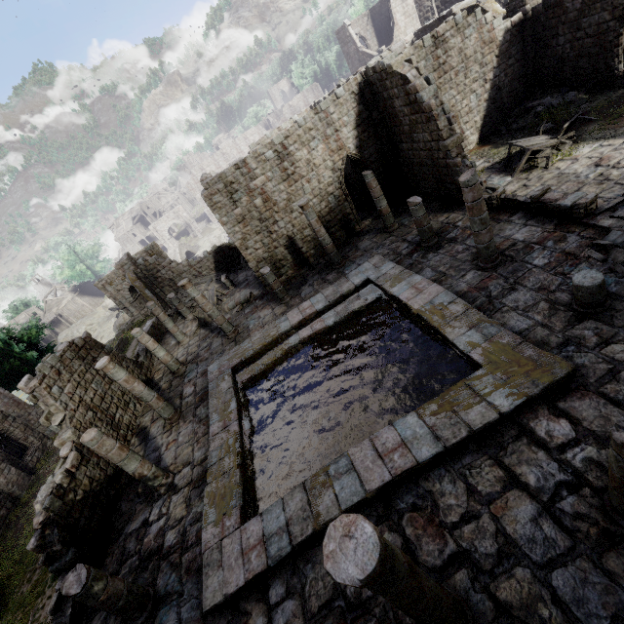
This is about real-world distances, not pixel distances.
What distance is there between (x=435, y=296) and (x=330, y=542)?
8.99 m

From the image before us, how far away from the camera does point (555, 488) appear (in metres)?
5.70

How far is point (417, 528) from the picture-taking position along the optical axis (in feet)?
20.5

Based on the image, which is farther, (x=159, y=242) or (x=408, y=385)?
(x=159, y=242)

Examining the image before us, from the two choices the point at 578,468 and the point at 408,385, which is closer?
the point at 578,468

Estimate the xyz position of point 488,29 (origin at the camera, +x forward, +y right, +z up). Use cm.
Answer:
(1672, 948, 1513)

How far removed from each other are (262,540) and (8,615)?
14.6 metres

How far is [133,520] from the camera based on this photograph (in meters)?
10.7

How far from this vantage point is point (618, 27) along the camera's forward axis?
1395cm

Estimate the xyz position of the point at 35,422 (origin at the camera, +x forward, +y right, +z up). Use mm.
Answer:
(23609, -20916, -8374)

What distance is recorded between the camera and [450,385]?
8.59 m

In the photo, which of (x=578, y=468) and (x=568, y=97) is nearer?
(x=578, y=468)

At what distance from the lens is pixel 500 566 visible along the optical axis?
529 cm

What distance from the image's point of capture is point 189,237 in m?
64.4

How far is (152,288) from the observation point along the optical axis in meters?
26.5

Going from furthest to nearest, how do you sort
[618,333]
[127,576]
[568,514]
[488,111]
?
[488,111], [127,576], [618,333], [568,514]

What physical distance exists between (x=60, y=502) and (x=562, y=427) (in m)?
14.2

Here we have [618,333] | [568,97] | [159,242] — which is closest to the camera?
[618,333]

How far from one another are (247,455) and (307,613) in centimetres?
492

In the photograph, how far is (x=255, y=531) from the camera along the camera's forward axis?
7730mm

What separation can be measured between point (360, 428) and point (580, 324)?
6.23 meters

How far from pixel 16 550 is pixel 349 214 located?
24.9m

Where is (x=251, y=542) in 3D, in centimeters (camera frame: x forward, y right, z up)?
(759, -148, -561)
